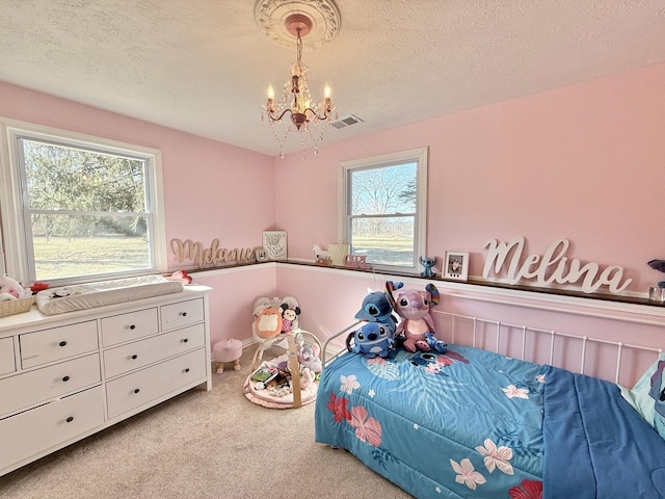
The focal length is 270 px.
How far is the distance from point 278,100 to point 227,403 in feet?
7.85

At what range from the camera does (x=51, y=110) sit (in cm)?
197

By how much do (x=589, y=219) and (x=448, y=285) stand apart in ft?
3.26

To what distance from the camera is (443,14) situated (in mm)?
1194

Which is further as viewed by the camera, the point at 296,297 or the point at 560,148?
the point at 296,297

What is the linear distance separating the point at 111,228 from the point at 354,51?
94.6 inches

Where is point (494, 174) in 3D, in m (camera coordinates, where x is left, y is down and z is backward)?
(-1.24, -0.58, -2.10)

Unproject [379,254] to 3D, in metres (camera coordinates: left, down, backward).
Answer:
(-0.49, 0.05, -2.82)

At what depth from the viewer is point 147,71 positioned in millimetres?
1622

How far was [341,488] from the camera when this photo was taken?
1.49 meters

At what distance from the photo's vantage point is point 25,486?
149 cm

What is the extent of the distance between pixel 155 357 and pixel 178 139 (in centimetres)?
198

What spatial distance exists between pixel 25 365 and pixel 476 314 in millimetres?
2924

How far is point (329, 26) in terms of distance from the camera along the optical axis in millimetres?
1249

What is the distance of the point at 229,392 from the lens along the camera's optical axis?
7.71 ft

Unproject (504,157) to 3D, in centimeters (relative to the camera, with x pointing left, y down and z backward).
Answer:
(-129, -69, -205)

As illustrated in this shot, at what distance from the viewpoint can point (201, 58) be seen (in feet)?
4.95

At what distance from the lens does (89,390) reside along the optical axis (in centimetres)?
174

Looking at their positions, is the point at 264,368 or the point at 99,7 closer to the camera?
the point at 99,7

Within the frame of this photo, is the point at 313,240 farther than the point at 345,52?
Yes

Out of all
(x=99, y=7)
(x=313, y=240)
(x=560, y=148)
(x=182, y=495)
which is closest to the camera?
(x=99, y=7)

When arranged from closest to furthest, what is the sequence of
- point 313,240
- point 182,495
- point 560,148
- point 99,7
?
point 99,7, point 182,495, point 560,148, point 313,240

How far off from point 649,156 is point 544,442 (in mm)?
1722
